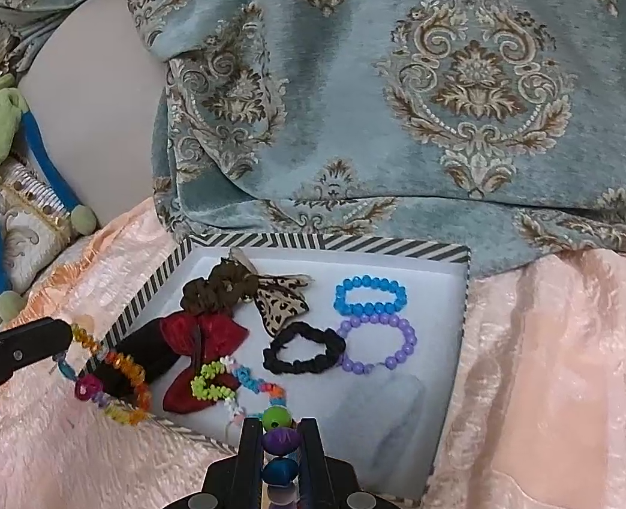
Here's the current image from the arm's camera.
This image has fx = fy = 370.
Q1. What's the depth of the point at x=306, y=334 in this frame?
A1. 308 millimeters

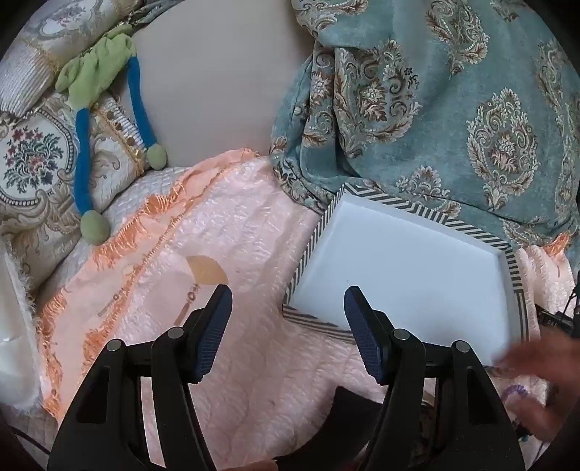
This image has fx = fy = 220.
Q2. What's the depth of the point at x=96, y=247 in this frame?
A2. 275 millimeters

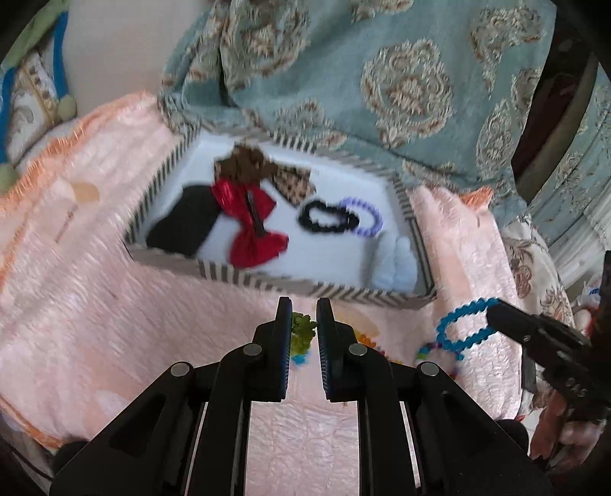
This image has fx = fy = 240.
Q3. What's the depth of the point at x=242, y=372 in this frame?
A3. 67 millimeters

